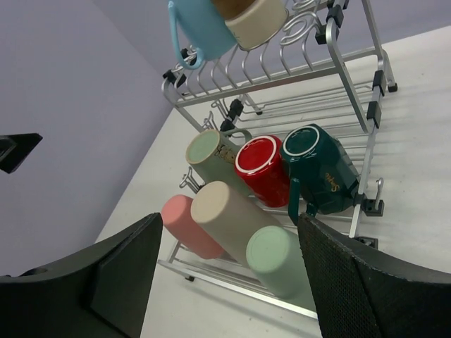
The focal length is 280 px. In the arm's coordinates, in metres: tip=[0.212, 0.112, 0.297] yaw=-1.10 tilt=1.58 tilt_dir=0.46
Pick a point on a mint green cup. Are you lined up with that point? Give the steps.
Mint green cup: pixel (273, 251)
Going straight down, the gripper lands at: (368, 315)
Offset right in the picture ≈ -0.044 m
Offset up in the picture ≈ 0.036 m
Picture right, in the arm's axes = (cos(yaw), sin(yaw)) = (cos(-1.10), sin(-1.10)) = (0.454, -0.891)
Picture up, in the arm's axes = (-sin(yaw), cos(yaw)) = (0.891, 0.454)
Move = offset right × picture right + offset up × picture up = -0.044 × (0.454, -0.891) + 0.036 × (0.891, 0.454) = (0.012, 0.056) m
Target = tip + move = (0.212, 0.112) + (0.012, 0.056) = (0.224, 0.168) m
Distance to move = √(0.012² + 0.056²) = 0.057 m
Lined up (within 0.02 m)? 0.057 ≥ 0.02, so no
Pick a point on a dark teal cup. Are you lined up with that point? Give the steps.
Dark teal cup: pixel (321, 169)
Going straight down, the gripper lands at: (368, 315)
Offset right in the picture ≈ 0.020 m, after correcting for the viewing angle (in raw pixels, the point is left of the landing spot)
Offset up in the picture ≈ 0.127 m
Picture right, in the arm's axes = (cos(yaw), sin(yaw)) = (cos(-1.10), sin(-1.10)) = (0.454, -0.891)
Picture up, in the arm's axes = (-sin(yaw), cos(yaw)) = (0.891, 0.454)
Move = offset right × picture right + offset up × picture up = 0.020 × (0.454, -0.891) + 0.127 × (0.891, 0.454) = (0.122, 0.040) m
Target = tip + move = (0.212, 0.112) + (0.122, 0.040) = (0.334, 0.152) m
Distance to move = √(0.122² + 0.040²) = 0.128 m
Lined up (within 0.02 m)? 0.128 ≥ 0.02, so no
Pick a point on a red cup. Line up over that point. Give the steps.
Red cup: pixel (258, 165)
Going straight down, the gripper lands at: (368, 315)
Offset right in the picture ≈ -0.062 m
Offset up in the picture ≈ 0.178 m
Picture right, in the arm's axes = (cos(yaw), sin(yaw)) = (cos(-1.10), sin(-1.10)) = (0.454, -0.891)
Picture up, in the arm's axes = (-sin(yaw), cos(yaw)) = (0.891, 0.454)
Move = offset right × picture right + offset up × picture up = -0.062 × (0.454, -0.891) + 0.178 × (0.891, 0.454) = (0.130, 0.136) m
Target = tip + move = (0.212, 0.112) + (0.130, 0.136) = (0.342, 0.248) m
Distance to move = √(0.130² + 0.136²) = 0.188 m
Already lined up (within 0.02 m)? 0.188 ≥ 0.02, so no
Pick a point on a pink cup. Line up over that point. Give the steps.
Pink cup: pixel (179, 223)
Going straight down, the gripper lands at: (368, 315)
Offset right in the picture ≈ -0.192 m
Offset up in the picture ≈ 0.121 m
Picture right, in the arm's axes = (cos(yaw), sin(yaw)) = (cos(-1.10), sin(-1.10)) = (0.454, -0.891)
Picture up, in the arm's axes = (-sin(yaw), cos(yaw)) = (0.891, 0.454)
Move = offset right × picture right + offset up × picture up = -0.192 × (0.454, -0.891) + 0.121 × (0.891, 0.454) = (0.021, 0.226) m
Target = tip + move = (0.212, 0.112) + (0.021, 0.226) = (0.233, 0.338) m
Distance to move = √(0.021² + 0.226²) = 0.227 m
Already lined up (within 0.02 m)? 0.227 ≥ 0.02, so no
